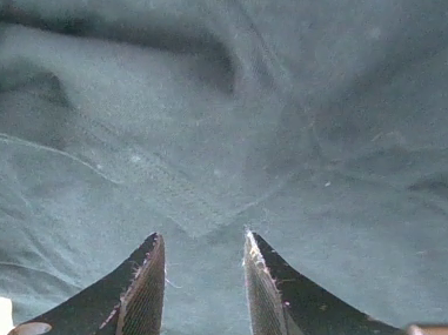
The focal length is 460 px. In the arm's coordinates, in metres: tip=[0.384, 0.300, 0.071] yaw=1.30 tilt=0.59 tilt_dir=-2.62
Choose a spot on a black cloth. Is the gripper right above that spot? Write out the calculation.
Black cloth: pixel (350, 80)
Where the gripper would land: (258, 181)
Offset right in the picture ≈ 0.032 m
Offset up in the picture ≈ 0.046 m
Picture right, in the arm's axes = (cos(yaw), sin(yaw)) = (cos(1.30), sin(1.30)) = (0.267, 0.964)
Picture up, in the arm's axes = (-sin(yaw), cos(yaw)) = (-0.964, 0.267)
Move = offset right × picture right + offset up × picture up = 0.032 × (0.267, 0.964) + 0.046 × (-0.964, 0.267) = (-0.036, 0.043) m
New position = tip + move = (0.384, 0.300) + (-0.036, 0.043) = (0.348, 0.343) m
Length of the move = √((-0.036)² + 0.043²) = 0.056 m
Lined up (within 0.02 m)? 0.056 ≥ 0.02, so no
